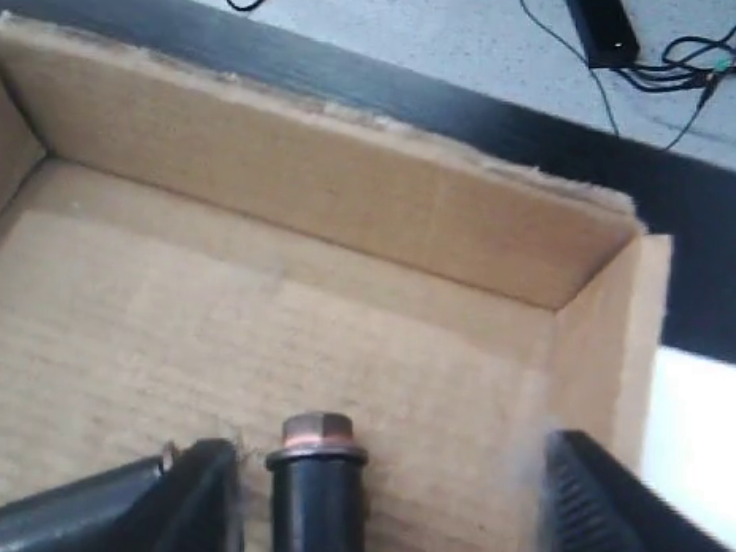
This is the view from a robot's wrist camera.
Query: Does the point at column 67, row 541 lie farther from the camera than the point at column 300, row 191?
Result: No.
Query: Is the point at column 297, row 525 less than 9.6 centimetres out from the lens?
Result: No.
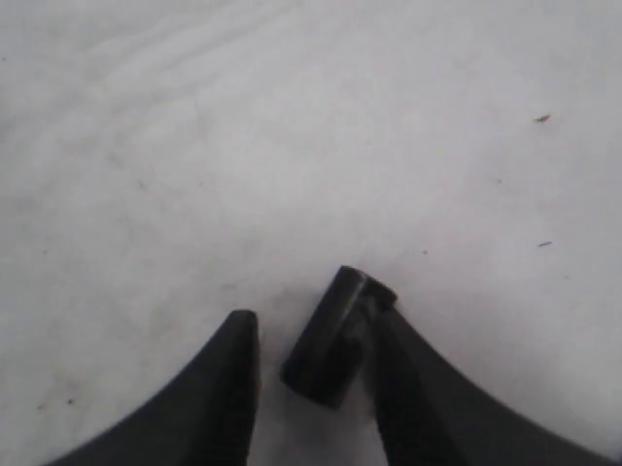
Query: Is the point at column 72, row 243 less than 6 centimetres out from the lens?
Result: No.
